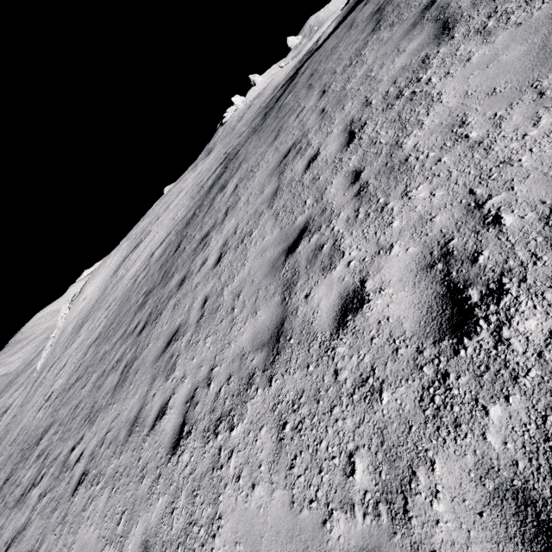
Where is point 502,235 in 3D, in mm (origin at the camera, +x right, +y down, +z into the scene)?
(1847, -327, 2252)

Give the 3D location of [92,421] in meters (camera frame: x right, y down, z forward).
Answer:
(-5.19, 4.12, 7.82)

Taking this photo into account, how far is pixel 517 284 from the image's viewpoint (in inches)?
78.7

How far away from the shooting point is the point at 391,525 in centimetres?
181

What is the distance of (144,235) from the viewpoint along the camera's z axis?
29.0 m

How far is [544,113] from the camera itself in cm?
254

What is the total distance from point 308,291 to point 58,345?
36.1m

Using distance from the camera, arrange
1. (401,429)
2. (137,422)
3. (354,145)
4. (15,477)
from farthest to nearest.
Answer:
(15,477)
(137,422)
(354,145)
(401,429)

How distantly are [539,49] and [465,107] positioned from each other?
0.77 metres

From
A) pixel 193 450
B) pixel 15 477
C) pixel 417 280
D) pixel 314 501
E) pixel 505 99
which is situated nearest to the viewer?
pixel 314 501

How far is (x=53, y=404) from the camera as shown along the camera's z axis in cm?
1412

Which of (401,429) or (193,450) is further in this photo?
(193,450)

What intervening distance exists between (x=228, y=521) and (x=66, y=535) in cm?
488

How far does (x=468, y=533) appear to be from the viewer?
60.9 inches

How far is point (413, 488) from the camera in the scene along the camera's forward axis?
183 cm

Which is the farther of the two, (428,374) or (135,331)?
(135,331)

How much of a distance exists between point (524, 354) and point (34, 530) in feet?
34.2

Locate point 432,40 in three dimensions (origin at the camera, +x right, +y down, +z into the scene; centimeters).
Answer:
(273, -410, 481)

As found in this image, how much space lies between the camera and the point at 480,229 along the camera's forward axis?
7.91 feet

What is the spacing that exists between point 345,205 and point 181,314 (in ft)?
16.3

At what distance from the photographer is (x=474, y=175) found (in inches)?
108

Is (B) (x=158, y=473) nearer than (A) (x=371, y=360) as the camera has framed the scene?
No

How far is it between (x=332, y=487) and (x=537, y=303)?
2024 millimetres
